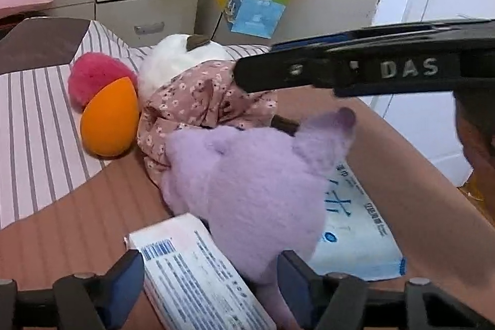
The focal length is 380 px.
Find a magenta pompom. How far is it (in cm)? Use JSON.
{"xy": [93, 77], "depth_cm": 26.5}
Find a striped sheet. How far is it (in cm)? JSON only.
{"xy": [28, 142], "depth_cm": 25.1}
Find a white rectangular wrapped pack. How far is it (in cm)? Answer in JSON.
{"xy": [203, 288], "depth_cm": 16.4}
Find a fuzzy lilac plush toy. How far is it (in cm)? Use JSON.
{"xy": [249, 187], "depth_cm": 16.4}
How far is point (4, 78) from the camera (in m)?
0.312
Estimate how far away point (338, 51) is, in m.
0.131
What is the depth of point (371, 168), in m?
0.290
